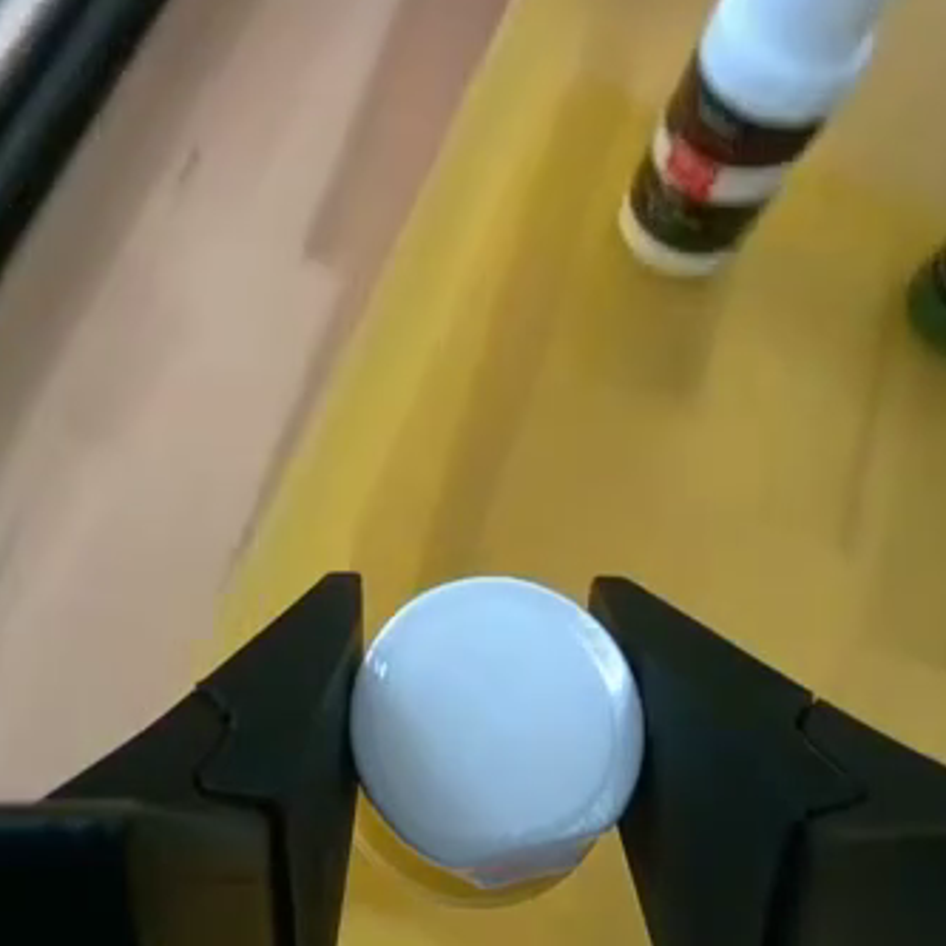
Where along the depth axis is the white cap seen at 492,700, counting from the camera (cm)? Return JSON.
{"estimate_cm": 8.4}

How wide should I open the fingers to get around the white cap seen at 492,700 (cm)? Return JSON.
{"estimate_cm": 2.7}

